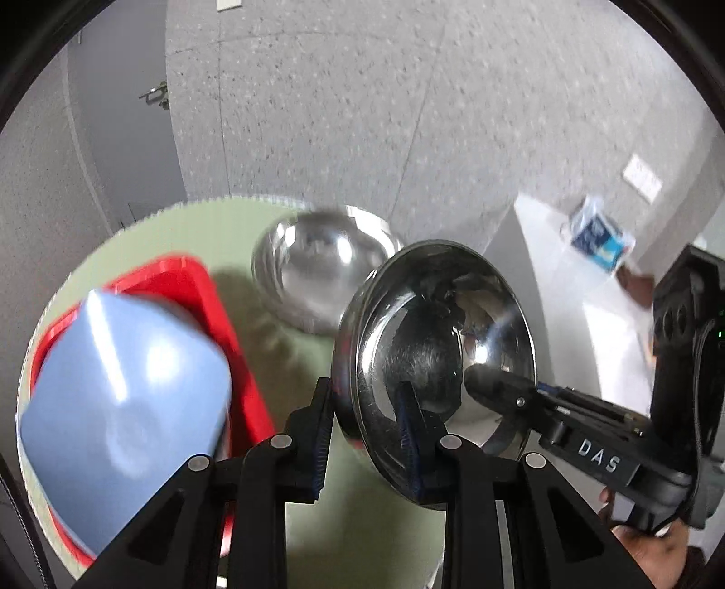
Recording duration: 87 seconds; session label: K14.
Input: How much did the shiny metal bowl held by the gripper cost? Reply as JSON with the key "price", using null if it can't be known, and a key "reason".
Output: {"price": null, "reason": "The photo can't show what the bowl cost."}
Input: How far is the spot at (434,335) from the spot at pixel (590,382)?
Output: 44.9 cm
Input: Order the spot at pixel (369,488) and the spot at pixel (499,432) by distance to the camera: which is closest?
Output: the spot at pixel (499,432)
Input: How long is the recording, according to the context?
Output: 87 seconds
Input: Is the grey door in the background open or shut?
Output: Shut
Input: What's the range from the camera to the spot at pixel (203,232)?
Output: 37.8 cm
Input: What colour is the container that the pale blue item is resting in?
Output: The container is red.
